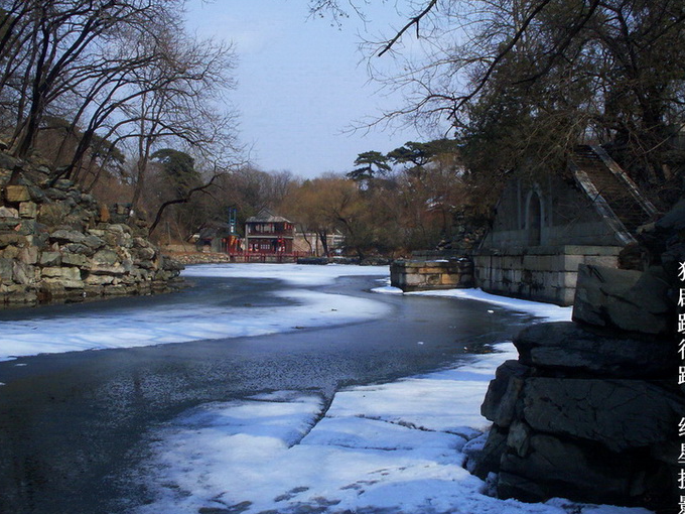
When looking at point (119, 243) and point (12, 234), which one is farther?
point (119, 243)

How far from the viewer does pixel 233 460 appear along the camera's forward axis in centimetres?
416

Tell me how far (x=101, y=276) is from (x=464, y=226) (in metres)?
19.2

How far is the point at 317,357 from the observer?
827 cm

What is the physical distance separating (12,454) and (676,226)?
4.39 m

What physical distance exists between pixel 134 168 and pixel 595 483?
52102 mm

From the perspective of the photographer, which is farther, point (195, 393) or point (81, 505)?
point (195, 393)

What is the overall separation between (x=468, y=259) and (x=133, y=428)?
16869mm

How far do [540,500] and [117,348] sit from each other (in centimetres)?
708

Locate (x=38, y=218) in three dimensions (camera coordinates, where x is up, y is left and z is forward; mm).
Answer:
(1025, 8006, 16801)

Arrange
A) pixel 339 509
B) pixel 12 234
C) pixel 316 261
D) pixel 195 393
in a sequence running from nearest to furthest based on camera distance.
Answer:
pixel 339 509 → pixel 195 393 → pixel 12 234 → pixel 316 261

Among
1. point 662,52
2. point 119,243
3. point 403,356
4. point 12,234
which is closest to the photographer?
point 403,356

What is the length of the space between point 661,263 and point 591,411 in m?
1.11

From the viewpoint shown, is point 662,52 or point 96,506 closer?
point 96,506

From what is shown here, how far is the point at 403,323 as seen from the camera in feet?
39.2

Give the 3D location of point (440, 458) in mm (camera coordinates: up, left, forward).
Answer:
(-1282, -628, 4030)

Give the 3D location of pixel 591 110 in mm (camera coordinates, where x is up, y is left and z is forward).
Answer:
(3102, -5277, 13210)

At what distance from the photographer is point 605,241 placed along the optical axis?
14435 mm

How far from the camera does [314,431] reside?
15.7ft

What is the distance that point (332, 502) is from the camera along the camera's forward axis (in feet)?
11.3

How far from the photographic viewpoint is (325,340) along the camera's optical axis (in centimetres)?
979

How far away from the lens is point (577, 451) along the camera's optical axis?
3320 mm

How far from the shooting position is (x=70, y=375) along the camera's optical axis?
7001 mm
